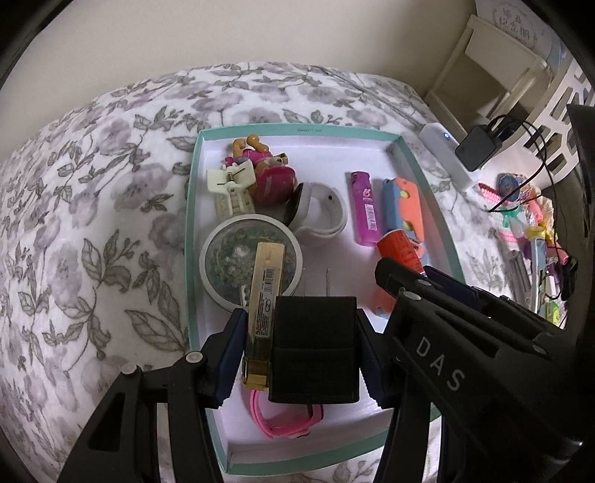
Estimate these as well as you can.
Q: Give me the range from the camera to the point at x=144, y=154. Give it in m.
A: 0.206
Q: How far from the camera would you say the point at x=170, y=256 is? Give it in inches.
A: 6.8
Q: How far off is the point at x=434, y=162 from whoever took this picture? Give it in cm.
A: 27.3
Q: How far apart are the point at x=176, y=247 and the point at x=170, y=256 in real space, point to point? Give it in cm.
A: 1.0
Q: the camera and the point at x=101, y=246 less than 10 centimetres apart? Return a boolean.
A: False
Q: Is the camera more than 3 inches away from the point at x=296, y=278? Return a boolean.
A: True
